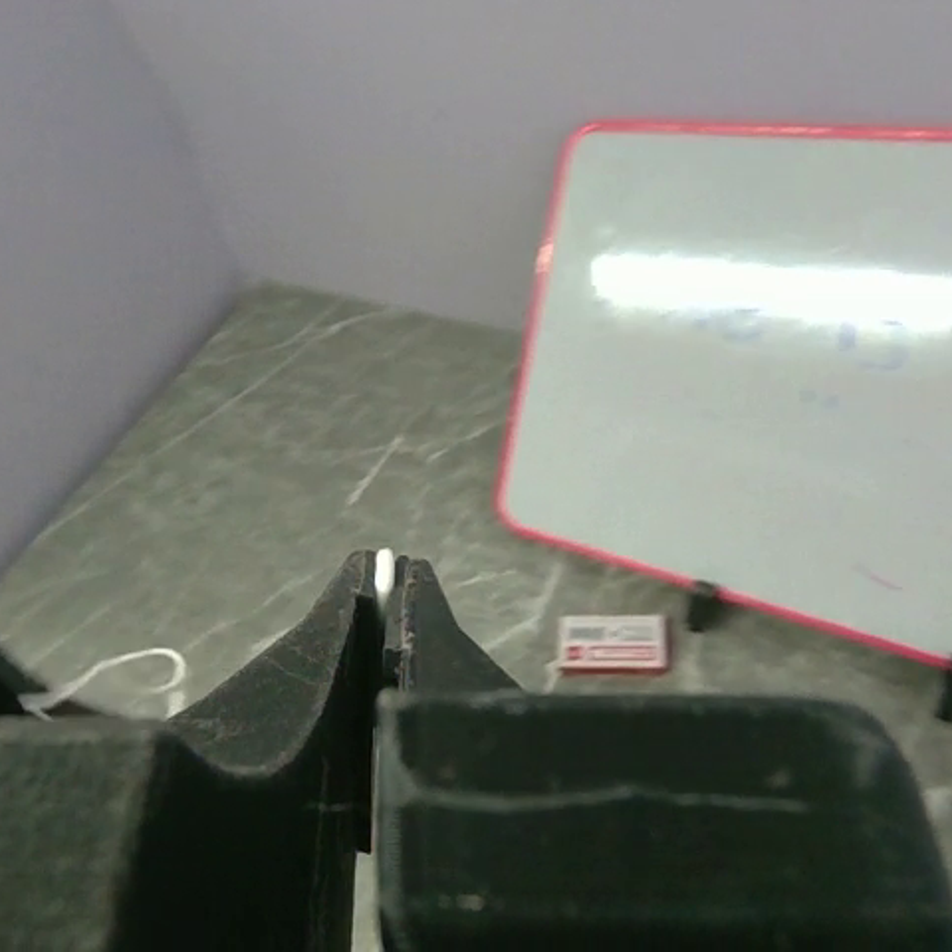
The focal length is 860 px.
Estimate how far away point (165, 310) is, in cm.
89.3
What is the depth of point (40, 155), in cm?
73.7
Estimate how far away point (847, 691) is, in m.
0.531
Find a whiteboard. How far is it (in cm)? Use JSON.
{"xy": [881, 415], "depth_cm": 50.8}
